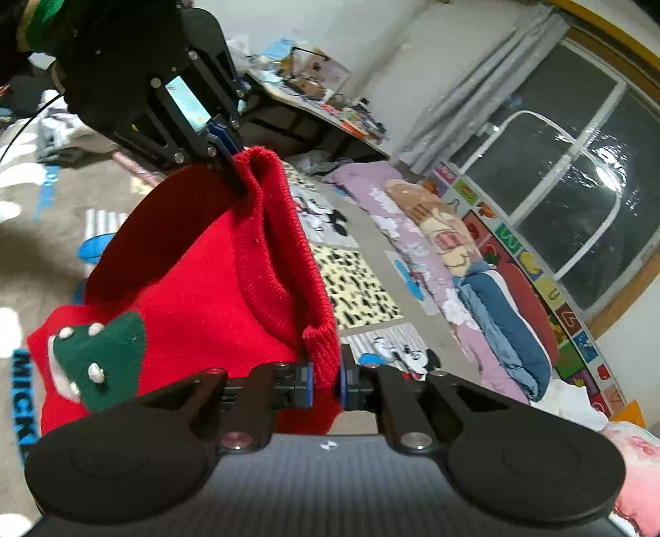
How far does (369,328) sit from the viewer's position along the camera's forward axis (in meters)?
0.725

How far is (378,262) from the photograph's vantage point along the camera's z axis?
40.33 inches

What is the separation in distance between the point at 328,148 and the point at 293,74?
2.150 ft

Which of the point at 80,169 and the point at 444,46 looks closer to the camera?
the point at 80,169

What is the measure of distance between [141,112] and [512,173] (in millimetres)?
1698

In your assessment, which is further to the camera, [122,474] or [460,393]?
[460,393]

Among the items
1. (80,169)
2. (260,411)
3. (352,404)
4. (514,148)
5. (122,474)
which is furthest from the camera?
(514,148)

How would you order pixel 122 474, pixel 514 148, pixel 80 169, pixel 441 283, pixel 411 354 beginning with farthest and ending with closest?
1. pixel 514 148
2. pixel 441 283
3. pixel 411 354
4. pixel 80 169
5. pixel 122 474

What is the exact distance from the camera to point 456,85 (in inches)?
53.39

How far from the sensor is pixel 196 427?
60 mm

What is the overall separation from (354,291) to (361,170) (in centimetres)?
95.8

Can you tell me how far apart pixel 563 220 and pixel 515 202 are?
0.284 meters

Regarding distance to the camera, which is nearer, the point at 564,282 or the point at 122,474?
the point at 122,474

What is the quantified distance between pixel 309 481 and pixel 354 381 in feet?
0.182

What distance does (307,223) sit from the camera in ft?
2.958

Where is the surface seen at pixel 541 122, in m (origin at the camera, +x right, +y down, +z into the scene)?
(1.162, -0.847, 1.192)

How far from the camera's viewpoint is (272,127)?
1.929m

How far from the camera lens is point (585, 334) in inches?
41.12

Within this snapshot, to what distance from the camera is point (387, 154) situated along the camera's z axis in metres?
1.799

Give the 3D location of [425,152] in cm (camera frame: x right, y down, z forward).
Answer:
(55.9, -71.2, 156.4)

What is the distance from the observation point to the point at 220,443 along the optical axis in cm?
5.4

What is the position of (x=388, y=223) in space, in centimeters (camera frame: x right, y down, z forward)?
(26.6, -23.9, 127.4)

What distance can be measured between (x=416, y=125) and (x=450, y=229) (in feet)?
2.346
